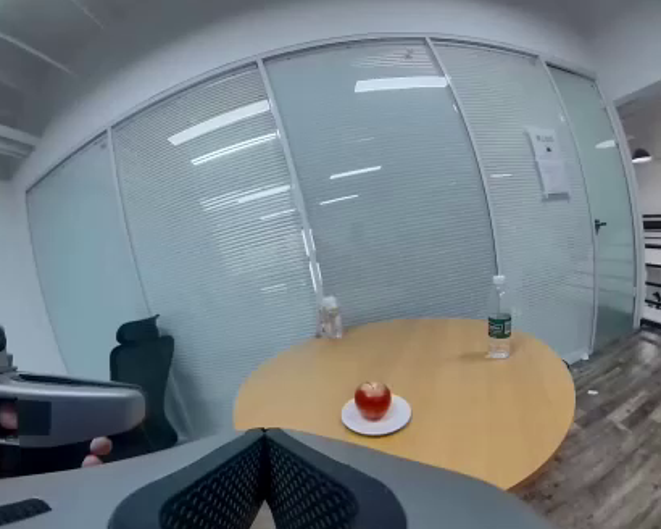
Prompt: Checking: how far is the point at (315, 278) from my camera right now?
A: 1274mm
B: 898mm
Response: A

Prompt: The point at (195, 486) — depth?
A: 25mm
B: 45mm
Response: B

Prompt: Compute the depth of the apple at (373, 400) in camera coordinates.
A: 446mm
B: 941mm
C: 212mm
Response: A

Prompt: What's the distance to the point at (424, 163) from the camera position?
A: 1328mm
B: 1885mm
Response: A

Prompt: The point at (326, 491) is it farther from camera than the point at (115, 154)?
A: No
B: Yes
Response: A

Prompt: Could you estimate how far the point at (197, 350) is from the camera?
A: 434mm
B: 610mm
C: 1208mm
D: 859mm
Response: C

Prompt: I'd like the distance from the camera to the point at (390, 289).
A: 1314mm
B: 2935mm
C: 4386mm
D: 1964mm
Response: A

